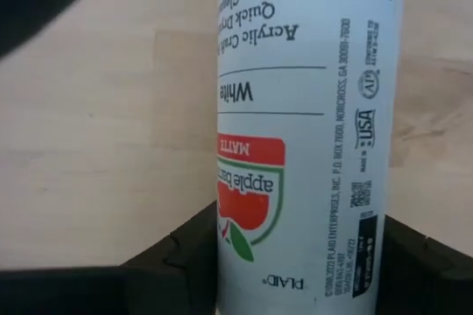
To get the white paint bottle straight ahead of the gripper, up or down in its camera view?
The answer is up.
